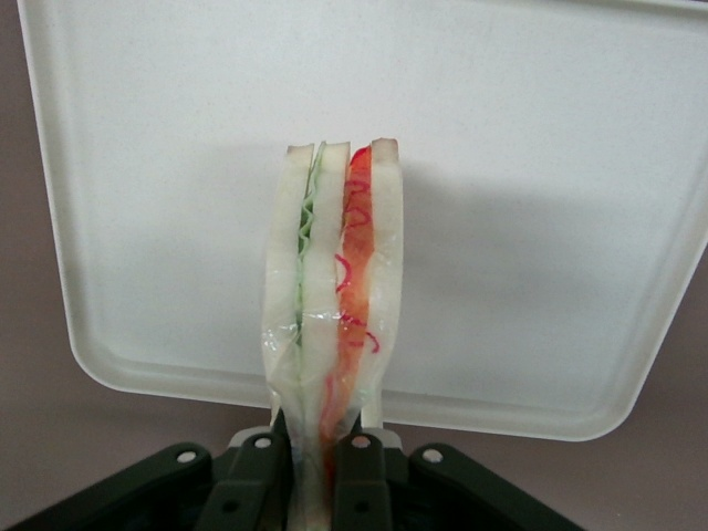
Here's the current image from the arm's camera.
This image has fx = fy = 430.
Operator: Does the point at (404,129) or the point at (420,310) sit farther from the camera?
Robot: The point at (420,310)
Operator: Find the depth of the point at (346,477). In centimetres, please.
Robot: Approx. 9.8 cm
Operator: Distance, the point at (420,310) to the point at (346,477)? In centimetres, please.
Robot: Approx. 18.6 cm
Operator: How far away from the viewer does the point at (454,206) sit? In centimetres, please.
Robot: Approx. 25.2 cm
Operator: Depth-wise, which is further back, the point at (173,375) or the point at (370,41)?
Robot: The point at (173,375)
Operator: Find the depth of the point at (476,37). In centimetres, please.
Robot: Approx. 21.9 cm
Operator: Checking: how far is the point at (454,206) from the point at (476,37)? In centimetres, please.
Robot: Approx. 8.9 cm
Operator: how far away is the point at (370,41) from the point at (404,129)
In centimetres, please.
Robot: Approx. 4.8 cm
